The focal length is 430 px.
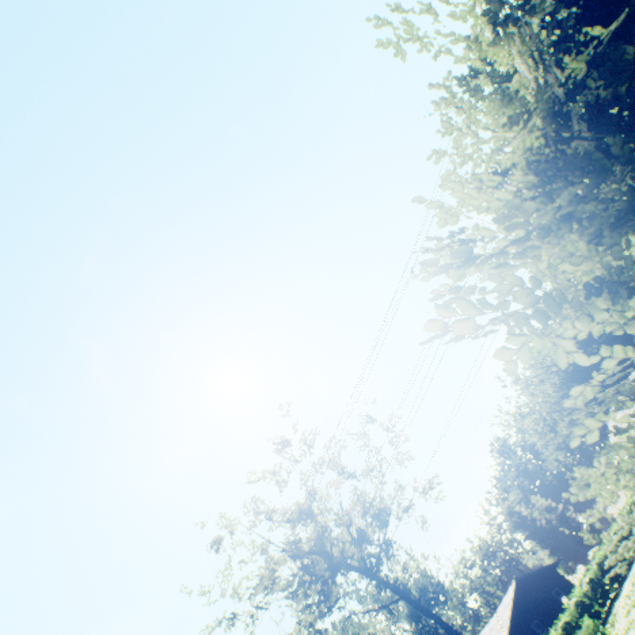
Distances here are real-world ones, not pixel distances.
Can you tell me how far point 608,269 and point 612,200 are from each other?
1.51 ft

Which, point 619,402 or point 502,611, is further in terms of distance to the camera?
point 502,611

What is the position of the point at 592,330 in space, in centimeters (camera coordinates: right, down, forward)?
(124, 6, 184)

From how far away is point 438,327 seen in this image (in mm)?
1347

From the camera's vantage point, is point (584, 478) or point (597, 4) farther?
point (597, 4)

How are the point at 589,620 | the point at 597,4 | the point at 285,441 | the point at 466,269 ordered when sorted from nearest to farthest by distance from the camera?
the point at 466,269, the point at 589,620, the point at 285,441, the point at 597,4

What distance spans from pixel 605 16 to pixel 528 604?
49.2 metres

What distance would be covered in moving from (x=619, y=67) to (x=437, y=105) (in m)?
0.74

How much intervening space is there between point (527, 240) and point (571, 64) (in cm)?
137

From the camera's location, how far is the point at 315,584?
2954 cm

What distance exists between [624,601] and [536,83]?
35539mm

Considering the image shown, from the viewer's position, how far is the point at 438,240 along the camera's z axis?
2538mm

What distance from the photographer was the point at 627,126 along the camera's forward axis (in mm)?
1813

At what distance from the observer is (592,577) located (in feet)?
102

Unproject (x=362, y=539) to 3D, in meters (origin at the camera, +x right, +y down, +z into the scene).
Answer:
(2.88, 13.60, 24.93)

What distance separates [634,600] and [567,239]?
3196 centimetres

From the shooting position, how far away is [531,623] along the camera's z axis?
3473 cm

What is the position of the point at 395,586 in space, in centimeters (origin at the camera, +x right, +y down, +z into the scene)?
(542, 1841, 2730)

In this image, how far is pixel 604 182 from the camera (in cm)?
187

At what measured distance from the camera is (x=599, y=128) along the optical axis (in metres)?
1.86

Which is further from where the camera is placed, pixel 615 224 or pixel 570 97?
pixel 570 97

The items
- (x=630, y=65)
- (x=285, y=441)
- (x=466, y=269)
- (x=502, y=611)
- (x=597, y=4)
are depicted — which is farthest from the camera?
(x=502, y=611)

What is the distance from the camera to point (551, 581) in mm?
38825
